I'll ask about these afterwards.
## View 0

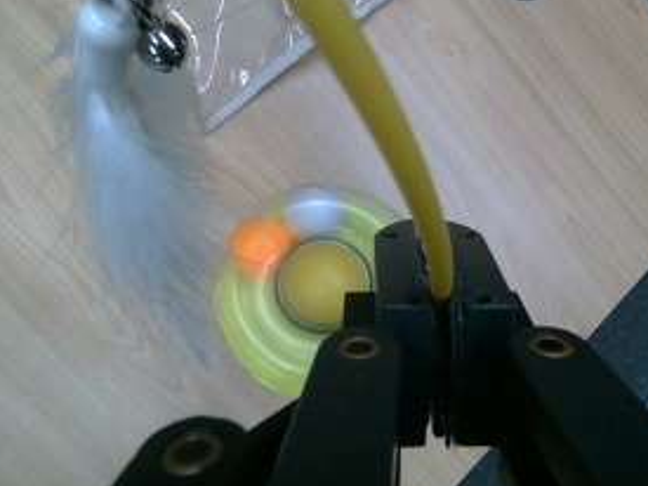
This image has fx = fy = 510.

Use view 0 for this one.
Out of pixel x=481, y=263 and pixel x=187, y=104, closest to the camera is pixel x=481, y=263.
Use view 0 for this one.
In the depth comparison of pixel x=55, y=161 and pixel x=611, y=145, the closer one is pixel x=55, y=161.
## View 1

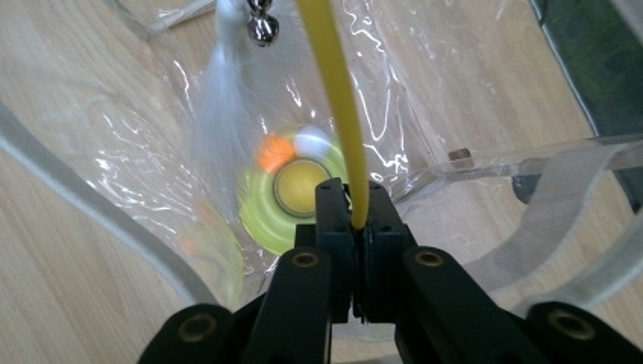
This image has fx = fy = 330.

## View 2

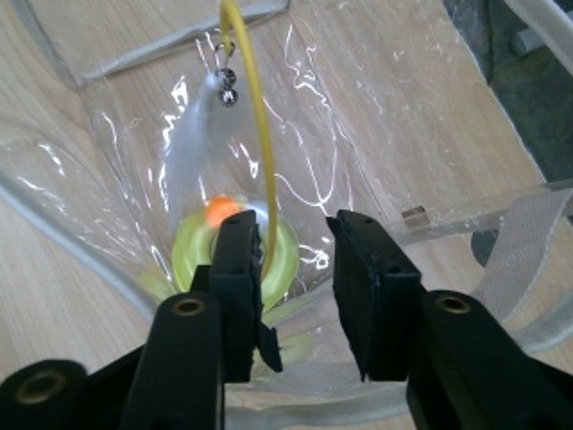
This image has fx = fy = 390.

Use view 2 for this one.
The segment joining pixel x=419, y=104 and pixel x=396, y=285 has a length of three hundred twenty-nine millimetres.
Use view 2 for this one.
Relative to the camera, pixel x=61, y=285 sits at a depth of two hundred seventy-eight millimetres.
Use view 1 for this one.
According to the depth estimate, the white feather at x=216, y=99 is two hundred ninety millimetres from the camera.
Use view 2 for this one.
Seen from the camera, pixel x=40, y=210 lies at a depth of one hundred three millimetres.
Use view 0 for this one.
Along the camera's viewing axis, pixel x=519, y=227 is three hundred seventy-six millimetres out.
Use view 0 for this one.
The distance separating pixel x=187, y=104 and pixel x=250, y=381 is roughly one hundred eighty-six millimetres.
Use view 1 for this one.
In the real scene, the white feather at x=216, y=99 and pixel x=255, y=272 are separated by one hundred fifty-six millimetres, point to point.
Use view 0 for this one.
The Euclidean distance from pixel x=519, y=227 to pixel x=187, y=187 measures two hundred forty millimetres.
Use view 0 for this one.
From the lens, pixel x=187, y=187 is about three hundred forty-five millimetres away.
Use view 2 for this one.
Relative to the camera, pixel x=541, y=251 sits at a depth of one hundred sixty-eight millimetres.
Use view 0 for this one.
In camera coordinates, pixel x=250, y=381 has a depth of three hundred forty-four millimetres.
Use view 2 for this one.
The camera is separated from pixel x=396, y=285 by seventy-eight millimetres.
